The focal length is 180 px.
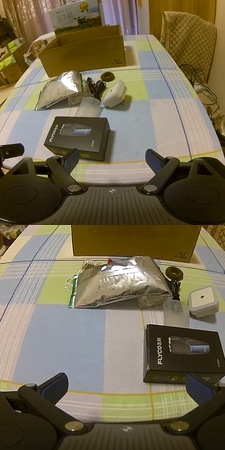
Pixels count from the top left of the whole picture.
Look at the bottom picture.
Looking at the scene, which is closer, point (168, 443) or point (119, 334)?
point (168, 443)

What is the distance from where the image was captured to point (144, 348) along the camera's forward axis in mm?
287

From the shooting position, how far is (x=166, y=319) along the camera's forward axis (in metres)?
0.336

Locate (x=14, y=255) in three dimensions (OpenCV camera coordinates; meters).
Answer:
(-0.311, -0.248, 0.457)

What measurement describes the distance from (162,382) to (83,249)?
38.1cm

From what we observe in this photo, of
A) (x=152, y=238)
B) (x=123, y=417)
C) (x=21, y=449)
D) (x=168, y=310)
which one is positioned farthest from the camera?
(x=152, y=238)

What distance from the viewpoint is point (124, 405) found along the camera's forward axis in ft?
0.803

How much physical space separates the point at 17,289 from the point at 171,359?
368 mm

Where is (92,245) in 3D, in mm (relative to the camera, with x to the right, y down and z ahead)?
(-56, -239, 424)

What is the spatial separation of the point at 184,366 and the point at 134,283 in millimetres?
171

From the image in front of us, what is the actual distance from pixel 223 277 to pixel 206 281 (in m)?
0.088

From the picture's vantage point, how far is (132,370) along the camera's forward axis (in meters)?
0.277

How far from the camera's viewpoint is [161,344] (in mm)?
252

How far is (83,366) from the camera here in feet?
0.915

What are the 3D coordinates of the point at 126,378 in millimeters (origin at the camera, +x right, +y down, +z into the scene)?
(20, 62, 269)

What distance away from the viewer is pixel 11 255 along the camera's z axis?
461 millimetres

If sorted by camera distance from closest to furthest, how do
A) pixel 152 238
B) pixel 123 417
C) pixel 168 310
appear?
pixel 123 417 → pixel 168 310 → pixel 152 238

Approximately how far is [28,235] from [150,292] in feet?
1.718

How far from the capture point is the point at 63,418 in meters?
0.067

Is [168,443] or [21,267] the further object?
[21,267]

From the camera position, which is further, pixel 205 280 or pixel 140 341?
pixel 205 280

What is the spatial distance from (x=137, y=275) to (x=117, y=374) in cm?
17.7

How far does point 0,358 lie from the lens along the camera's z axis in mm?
274
